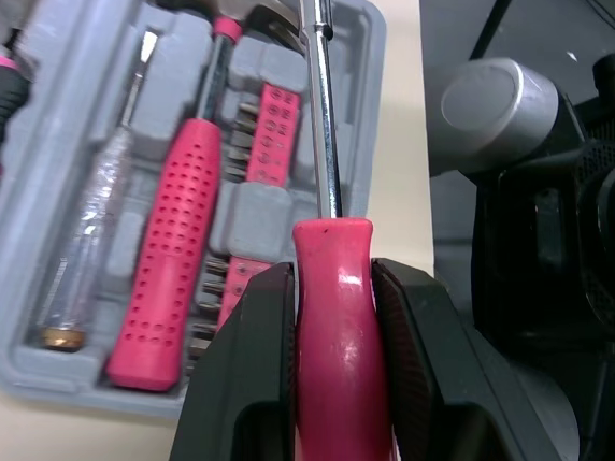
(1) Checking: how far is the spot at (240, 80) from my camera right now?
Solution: 18.9 centimetres
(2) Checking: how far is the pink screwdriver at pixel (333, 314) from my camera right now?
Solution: 8.5 centimetres
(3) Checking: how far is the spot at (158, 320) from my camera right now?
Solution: 15.4 centimetres
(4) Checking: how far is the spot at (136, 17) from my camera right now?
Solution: 18.3 centimetres
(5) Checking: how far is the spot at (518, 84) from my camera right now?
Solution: 31.4 centimetres
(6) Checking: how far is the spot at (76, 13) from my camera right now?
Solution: 17.8 centimetres
